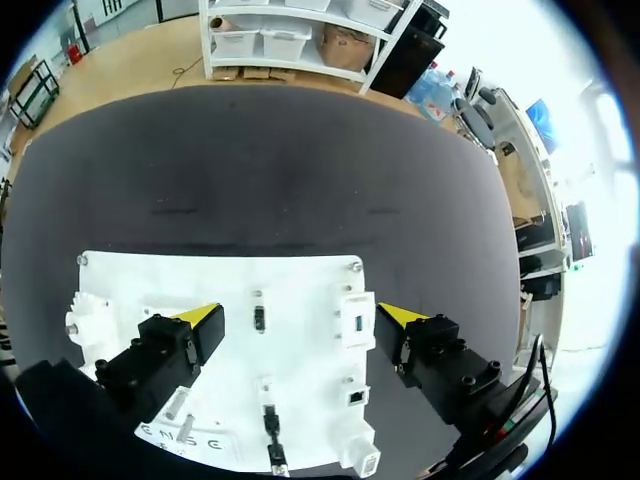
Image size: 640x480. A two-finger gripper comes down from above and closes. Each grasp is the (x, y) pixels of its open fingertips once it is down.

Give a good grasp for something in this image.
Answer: [[240, 318], [278, 317]]

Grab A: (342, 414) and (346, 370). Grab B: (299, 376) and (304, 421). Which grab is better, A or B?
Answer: A

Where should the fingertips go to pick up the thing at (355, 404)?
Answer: [[333, 407], [372, 376]]

